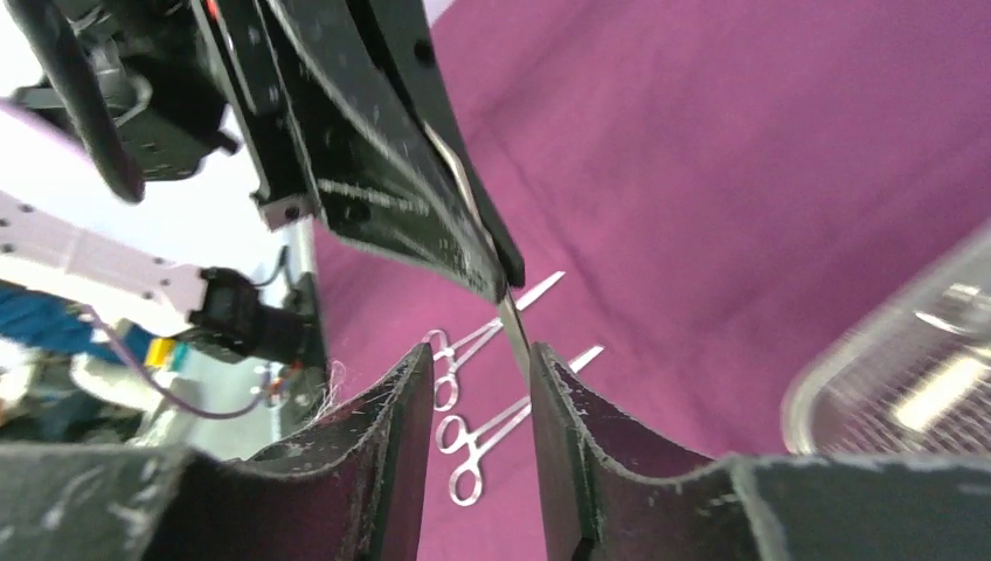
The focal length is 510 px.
Input: what's the side-to-side gap from the fingers to the cloth located at <730, 149>
Output: Roughly 15.0 centimeters right for the cloth located at <730, 149>.
